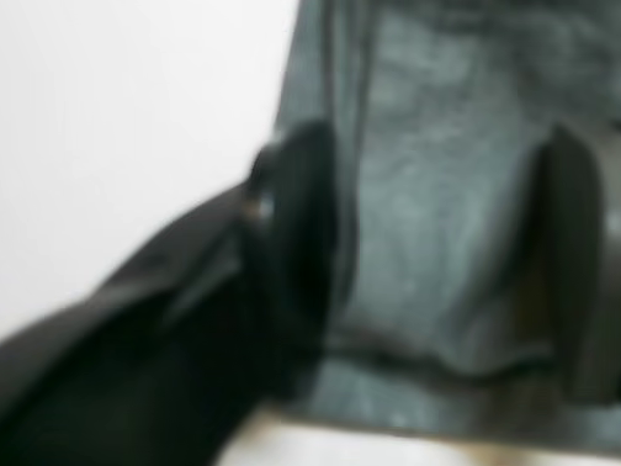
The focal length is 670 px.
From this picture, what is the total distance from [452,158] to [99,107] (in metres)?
0.065

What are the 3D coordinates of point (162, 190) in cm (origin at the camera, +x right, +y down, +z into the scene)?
(-2.6, -0.8, 13.3)

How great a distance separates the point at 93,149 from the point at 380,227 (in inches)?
2.18

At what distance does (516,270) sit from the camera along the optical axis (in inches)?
4.39

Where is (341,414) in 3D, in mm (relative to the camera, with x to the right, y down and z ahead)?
(6, 34, 128)

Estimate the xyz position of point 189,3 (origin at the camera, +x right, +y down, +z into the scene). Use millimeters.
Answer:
(-21, -41, 123)

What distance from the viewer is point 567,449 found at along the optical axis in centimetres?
13.0

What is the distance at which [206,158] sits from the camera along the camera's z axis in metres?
0.130

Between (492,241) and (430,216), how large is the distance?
0.037 feet

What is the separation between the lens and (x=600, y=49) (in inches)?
4.09

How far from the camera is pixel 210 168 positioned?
13.0 cm

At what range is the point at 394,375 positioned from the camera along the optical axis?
122 mm

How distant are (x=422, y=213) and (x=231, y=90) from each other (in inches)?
1.65

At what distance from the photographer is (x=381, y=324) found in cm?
11.7

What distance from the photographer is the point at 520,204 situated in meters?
0.110

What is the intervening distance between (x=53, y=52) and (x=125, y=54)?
0.041 feet

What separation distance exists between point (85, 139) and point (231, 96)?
2.8cm

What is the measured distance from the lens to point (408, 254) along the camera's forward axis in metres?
0.114
